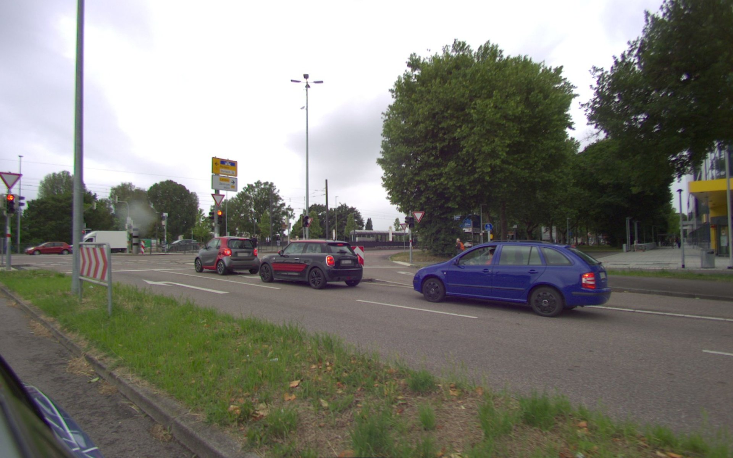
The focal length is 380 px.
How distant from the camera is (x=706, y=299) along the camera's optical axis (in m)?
9.79

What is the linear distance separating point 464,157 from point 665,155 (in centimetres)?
1378

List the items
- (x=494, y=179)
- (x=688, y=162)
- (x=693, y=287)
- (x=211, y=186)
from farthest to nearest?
(x=494, y=179)
(x=211, y=186)
(x=688, y=162)
(x=693, y=287)

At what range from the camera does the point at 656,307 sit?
8.53 meters

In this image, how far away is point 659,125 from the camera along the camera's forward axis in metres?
13.1

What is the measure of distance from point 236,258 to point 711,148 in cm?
1846

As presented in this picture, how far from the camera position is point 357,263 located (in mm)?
11563

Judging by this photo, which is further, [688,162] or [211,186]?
[211,186]

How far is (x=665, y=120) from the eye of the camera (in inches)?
472

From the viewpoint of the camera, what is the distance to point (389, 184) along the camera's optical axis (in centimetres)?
3096

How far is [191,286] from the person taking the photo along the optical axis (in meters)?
10.9

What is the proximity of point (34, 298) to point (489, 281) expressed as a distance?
9512mm

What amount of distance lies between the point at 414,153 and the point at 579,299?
75.3 feet

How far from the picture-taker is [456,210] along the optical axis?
2985 cm

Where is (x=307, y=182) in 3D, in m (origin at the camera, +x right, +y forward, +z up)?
(-4.30, 30.95, 3.58)

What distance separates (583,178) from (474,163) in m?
42.9

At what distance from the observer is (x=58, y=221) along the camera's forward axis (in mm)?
73683

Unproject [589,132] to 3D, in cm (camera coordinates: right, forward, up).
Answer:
(887, 1476, 359)

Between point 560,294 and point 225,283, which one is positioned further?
point 225,283

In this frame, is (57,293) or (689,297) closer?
(57,293)

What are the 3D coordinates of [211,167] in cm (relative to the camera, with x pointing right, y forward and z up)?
(-880, 2248, 345)

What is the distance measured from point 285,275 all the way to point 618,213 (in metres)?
67.0

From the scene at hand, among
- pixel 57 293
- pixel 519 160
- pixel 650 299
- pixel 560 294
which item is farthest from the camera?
pixel 519 160
